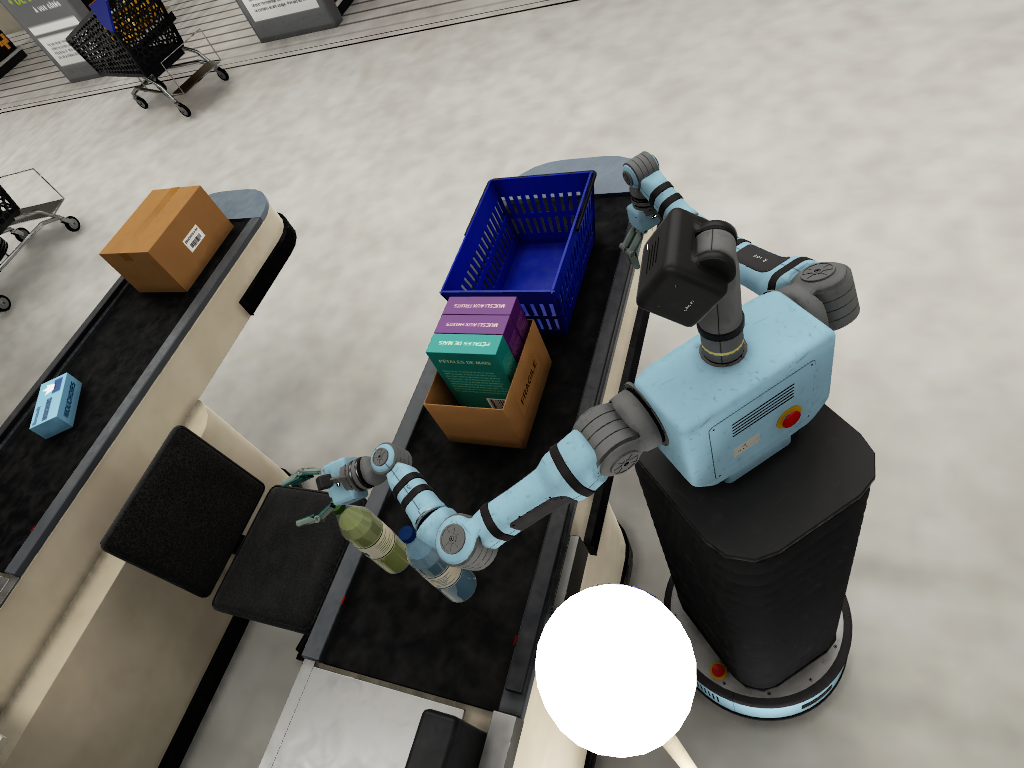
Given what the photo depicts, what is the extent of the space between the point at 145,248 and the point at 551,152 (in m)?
2.34

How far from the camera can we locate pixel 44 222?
16.665ft

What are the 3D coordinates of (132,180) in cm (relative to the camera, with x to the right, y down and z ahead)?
(-322.5, -172.9, 557.6)

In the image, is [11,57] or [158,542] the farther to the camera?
[11,57]

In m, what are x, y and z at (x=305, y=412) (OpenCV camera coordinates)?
(-1.025, 0.141, 3.258)

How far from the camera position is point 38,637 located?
203.4 cm

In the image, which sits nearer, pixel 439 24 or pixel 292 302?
pixel 292 302

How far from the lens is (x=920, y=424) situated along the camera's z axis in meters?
2.27

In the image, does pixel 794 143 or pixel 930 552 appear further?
pixel 794 143

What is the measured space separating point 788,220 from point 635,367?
5.163ft

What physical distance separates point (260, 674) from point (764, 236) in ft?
9.21

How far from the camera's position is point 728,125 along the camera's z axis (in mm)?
3551

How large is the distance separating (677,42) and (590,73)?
1.882 feet

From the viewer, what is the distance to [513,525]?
1044 millimetres

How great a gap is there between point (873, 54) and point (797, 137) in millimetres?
745

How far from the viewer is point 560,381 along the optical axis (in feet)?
5.79

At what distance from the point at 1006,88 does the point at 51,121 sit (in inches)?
337.06

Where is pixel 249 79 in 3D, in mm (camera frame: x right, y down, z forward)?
(-2443, -2833, 6106)

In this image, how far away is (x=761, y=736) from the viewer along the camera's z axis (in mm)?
1887

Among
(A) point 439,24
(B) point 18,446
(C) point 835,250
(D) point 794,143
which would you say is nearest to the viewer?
(B) point 18,446

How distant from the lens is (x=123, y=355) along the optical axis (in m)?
2.49

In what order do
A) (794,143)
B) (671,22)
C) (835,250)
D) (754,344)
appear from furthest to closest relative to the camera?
(671,22) → (794,143) → (835,250) → (754,344)

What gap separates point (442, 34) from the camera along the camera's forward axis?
17.622 ft
